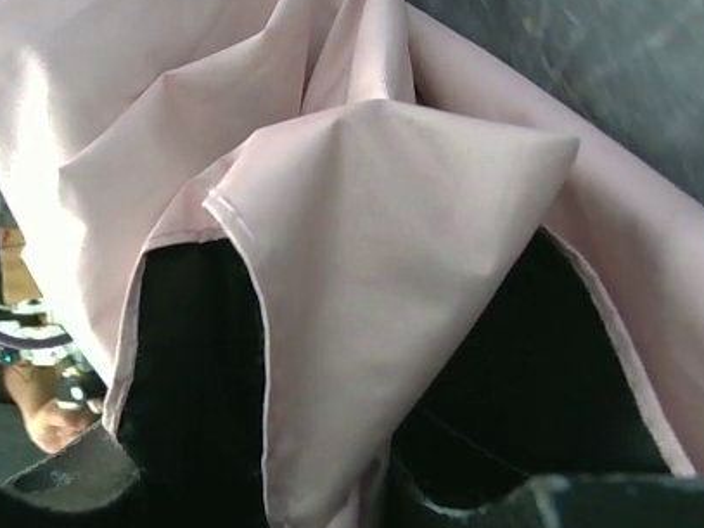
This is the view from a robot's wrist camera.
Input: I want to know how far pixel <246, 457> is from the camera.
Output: 7.5 cm.
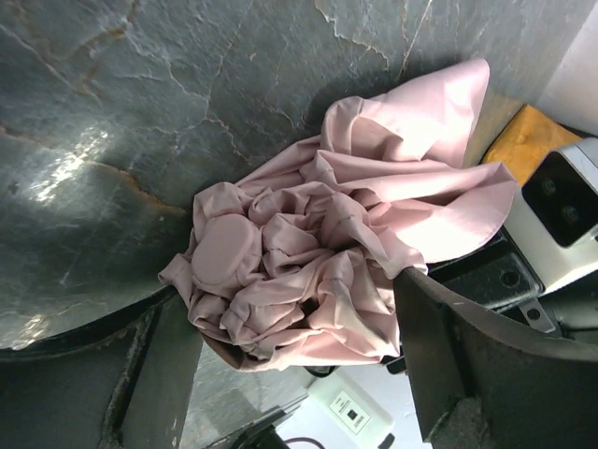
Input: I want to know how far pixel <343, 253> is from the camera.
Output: 11.9 cm.
